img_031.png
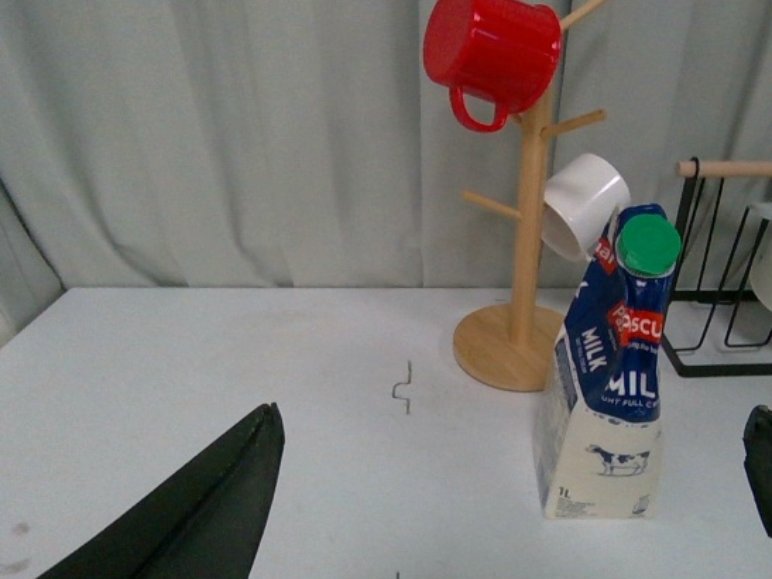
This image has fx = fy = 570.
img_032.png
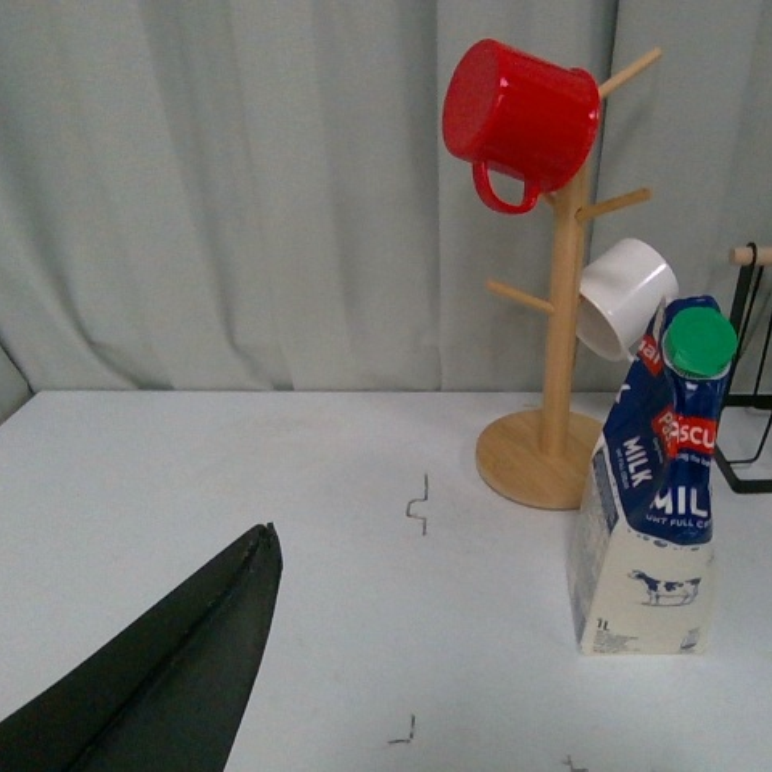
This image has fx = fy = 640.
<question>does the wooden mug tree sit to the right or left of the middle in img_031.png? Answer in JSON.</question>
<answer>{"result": "right"}</answer>
